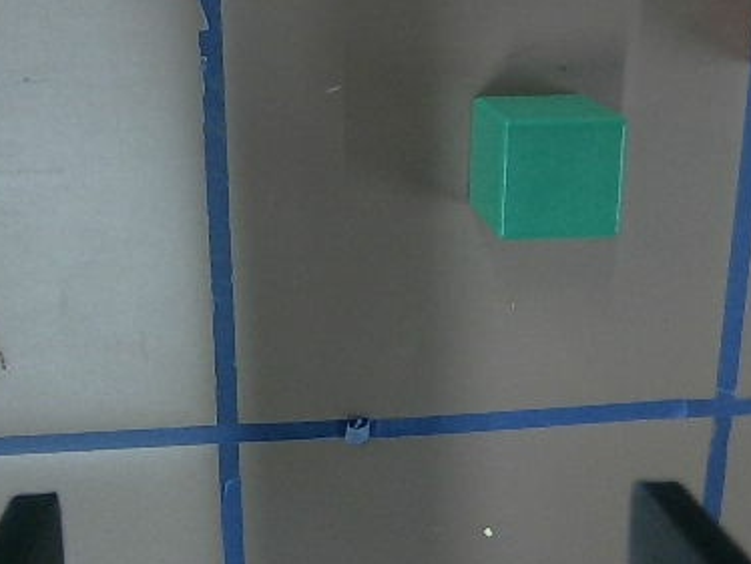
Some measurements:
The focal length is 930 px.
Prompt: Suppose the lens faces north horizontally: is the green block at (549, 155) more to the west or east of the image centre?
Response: East

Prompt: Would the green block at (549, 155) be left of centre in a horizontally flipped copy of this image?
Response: Yes

